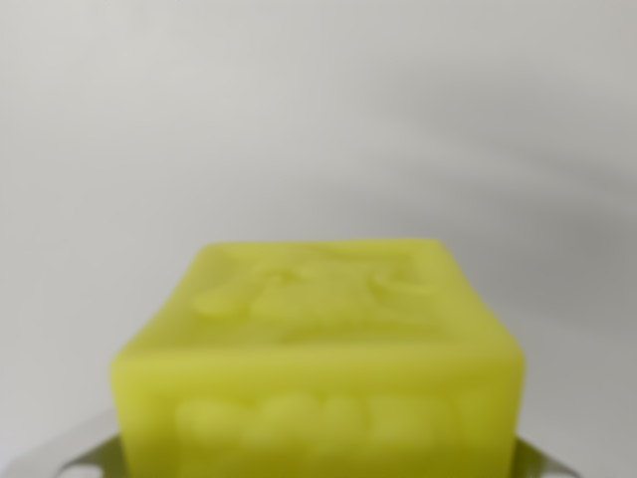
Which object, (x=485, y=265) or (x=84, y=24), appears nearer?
(x=84, y=24)

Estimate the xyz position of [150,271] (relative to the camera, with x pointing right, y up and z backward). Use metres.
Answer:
(-0.131, -0.023, -0.376)

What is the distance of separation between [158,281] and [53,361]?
11.0 cm

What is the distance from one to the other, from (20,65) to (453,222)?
0.314 meters

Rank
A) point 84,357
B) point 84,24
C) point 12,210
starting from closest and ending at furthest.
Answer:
point 84,24, point 12,210, point 84,357

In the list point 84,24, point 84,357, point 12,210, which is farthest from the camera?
point 84,357

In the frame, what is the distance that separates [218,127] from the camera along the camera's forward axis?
34.8 centimetres

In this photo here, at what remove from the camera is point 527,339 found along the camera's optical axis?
391 mm

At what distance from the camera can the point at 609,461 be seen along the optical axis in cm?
41.0

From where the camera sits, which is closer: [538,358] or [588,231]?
[588,231]

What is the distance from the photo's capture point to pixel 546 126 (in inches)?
13.70

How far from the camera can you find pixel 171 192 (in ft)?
1.181

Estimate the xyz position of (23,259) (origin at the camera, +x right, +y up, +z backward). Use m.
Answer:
(-0.223, -0.014, -0.374)

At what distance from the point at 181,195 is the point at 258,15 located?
13.2cm

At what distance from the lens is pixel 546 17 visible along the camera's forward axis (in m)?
0.329

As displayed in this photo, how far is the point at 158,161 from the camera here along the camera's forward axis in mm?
354

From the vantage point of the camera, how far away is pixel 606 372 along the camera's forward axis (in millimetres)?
398

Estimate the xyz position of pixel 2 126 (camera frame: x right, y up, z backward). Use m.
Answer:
(-0.222, 0.078, -0.348)

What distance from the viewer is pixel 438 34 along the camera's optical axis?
1.088 ft

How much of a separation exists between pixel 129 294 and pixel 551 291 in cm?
31.7

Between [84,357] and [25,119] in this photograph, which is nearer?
[25,119]

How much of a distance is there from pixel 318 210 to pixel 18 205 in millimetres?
214

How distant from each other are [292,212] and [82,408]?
23.5cm
